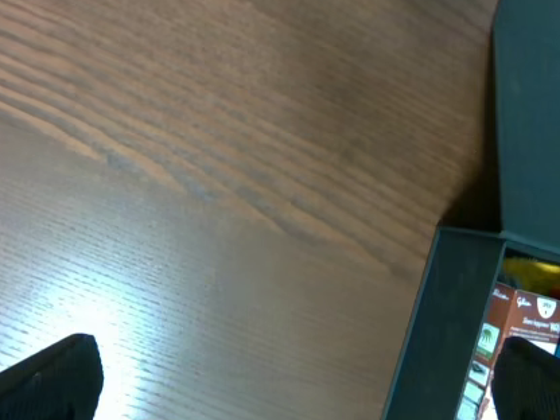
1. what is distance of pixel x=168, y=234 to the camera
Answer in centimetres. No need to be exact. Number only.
31
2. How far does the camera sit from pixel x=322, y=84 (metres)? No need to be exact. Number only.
0.32
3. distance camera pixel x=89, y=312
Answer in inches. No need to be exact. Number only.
12
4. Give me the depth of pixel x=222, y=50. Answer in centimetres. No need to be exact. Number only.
31
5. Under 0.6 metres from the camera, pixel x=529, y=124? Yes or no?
yes
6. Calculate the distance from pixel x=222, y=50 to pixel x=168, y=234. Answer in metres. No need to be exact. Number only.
0.14
